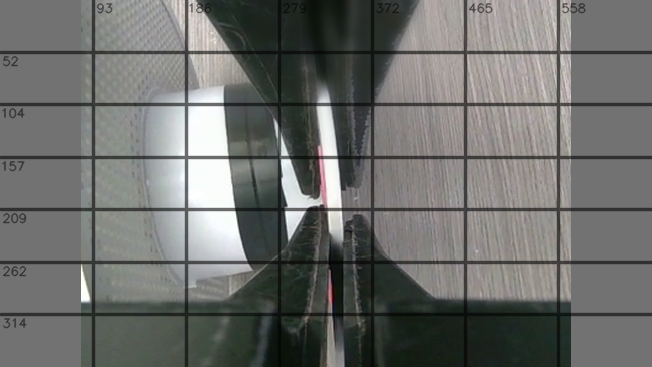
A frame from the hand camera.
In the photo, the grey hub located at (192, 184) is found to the left of the gripper.
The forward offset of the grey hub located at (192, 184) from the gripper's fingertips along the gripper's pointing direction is 0.023 meters.
